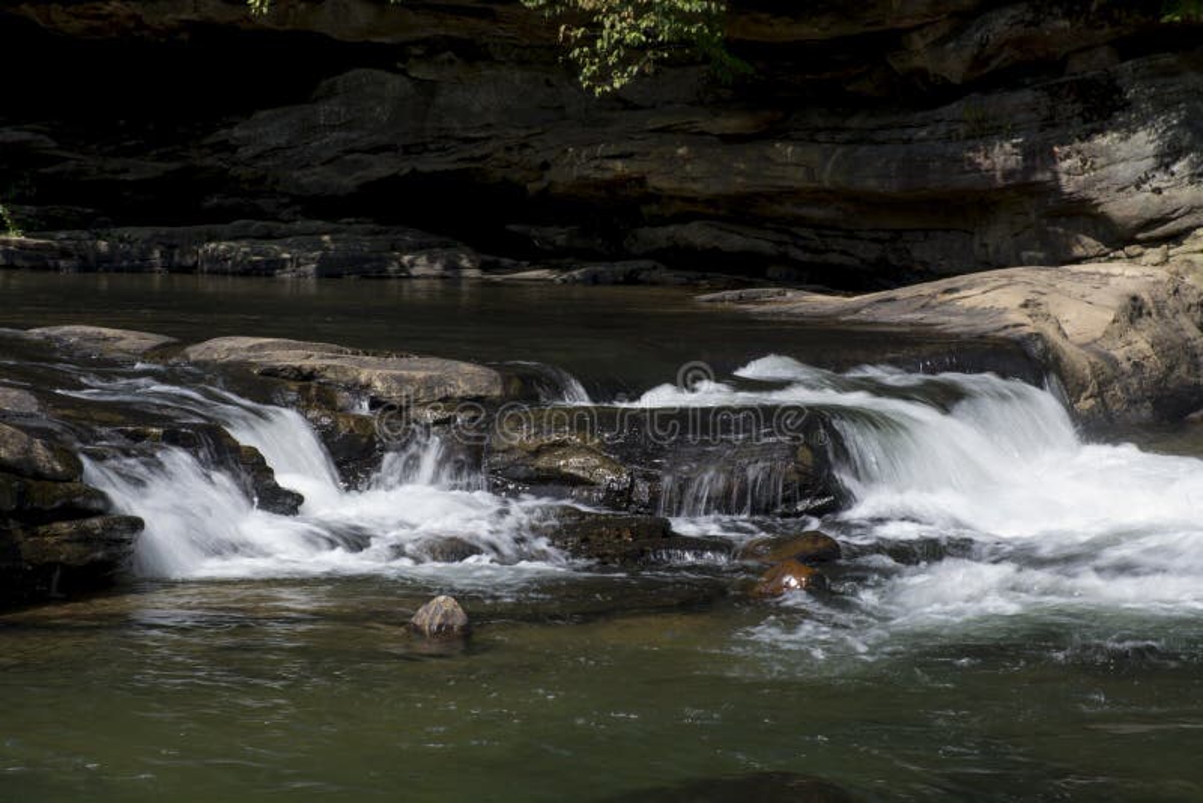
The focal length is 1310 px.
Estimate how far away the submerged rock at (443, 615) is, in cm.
642.6
